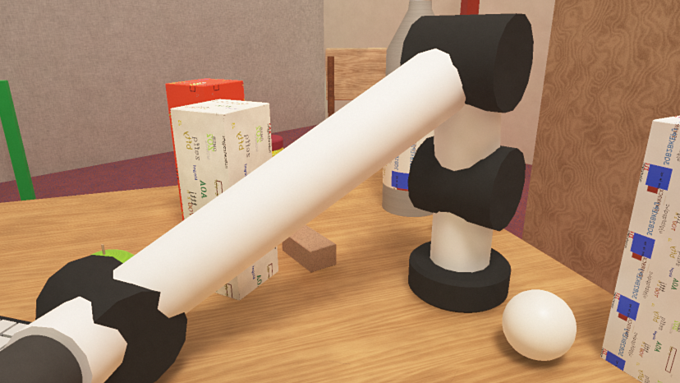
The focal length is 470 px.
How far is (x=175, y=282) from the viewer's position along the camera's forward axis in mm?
336

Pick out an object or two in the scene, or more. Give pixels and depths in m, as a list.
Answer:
- box (310,249): 0.525 m
- ball (539,325): 0.363 m

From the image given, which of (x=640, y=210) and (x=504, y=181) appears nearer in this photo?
(x=640, y=210)

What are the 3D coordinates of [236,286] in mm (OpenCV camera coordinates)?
(-104, 96, 470)

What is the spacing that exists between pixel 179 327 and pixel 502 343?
273mm

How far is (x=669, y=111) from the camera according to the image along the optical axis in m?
0.76

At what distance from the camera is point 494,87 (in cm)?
36.2

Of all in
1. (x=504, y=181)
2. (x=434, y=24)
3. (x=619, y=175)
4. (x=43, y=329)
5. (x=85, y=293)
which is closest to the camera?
(x=43, y=329)

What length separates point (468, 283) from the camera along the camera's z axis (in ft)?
1.45

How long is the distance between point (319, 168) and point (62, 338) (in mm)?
201

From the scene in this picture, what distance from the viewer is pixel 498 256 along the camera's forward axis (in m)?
0.49

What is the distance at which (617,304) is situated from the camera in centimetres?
37.1

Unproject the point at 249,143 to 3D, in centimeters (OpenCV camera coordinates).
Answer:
(-8.8, -4.7, 45.1)

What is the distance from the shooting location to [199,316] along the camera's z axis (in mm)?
450

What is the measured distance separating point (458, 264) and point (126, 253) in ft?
1.06

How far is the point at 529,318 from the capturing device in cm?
36.8

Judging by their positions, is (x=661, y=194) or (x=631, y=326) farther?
(x=631, y=326)

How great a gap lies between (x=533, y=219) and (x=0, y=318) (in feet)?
3.35
